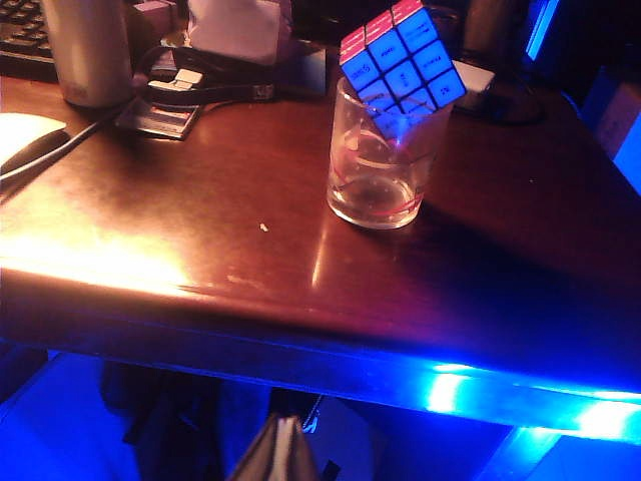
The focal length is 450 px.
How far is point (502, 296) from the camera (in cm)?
29.9
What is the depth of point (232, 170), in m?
0.379
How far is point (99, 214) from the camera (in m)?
0.313
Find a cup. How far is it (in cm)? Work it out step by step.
Pixel: (384, 150)
Opposite edges: (331, 146), (428, 170)
Apparent size = sqrt((428 - 331)^2 + (170 - 146)^2) = 100 px
True size ≈ 7.1 cm
Distance from the camera = focal length * true size / apparent size = 450 * 7.1 / 100 = 31.9 cm
